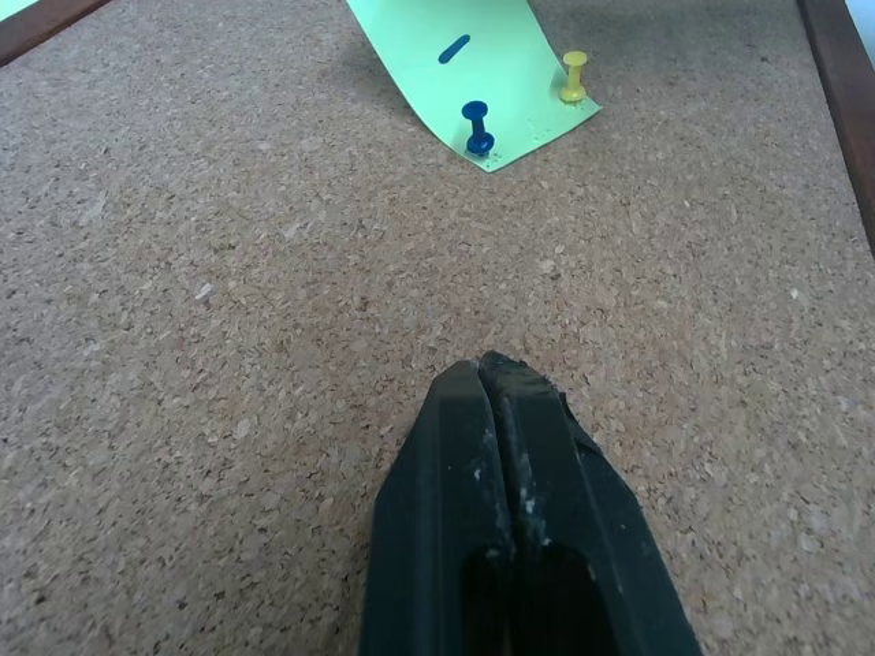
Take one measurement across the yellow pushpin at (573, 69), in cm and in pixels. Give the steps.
Actual span ≈ 1.7 cm
Opposite edges: (572, 103), (574, 51)
Span in pixels = √((574 - 572)² + (103 - 51)²) = 52 px
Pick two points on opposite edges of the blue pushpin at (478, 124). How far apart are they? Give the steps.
Actual span ≈ 1.4 cm
Opposite edges: (475, 101), (482, 155)
Span in pixels = √((482 - 475)² + (155 - 101)²) = 54 px
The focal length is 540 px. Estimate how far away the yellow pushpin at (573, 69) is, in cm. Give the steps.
Depth = focal length × actual span / span in pixels = 540 × 1.7 / 52 = 17.7 cm
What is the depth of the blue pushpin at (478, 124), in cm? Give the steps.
Depth = focal length × actual span / span in pixels = 540 × 1.4 / 54 = 14.0 cm
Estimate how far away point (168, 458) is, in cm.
9.5
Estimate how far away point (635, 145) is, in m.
0.16
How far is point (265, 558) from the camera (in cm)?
8.6
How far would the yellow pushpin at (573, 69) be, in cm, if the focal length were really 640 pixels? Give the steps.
Depth = focal length × actual span / span in pixels = 640 × 1.7 / 52 = 20.9 cm
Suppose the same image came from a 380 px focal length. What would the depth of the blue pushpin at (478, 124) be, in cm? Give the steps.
Depth = focal length × actual span / span in pixels = 380 × 1.4 / 54 = 9.9 cm
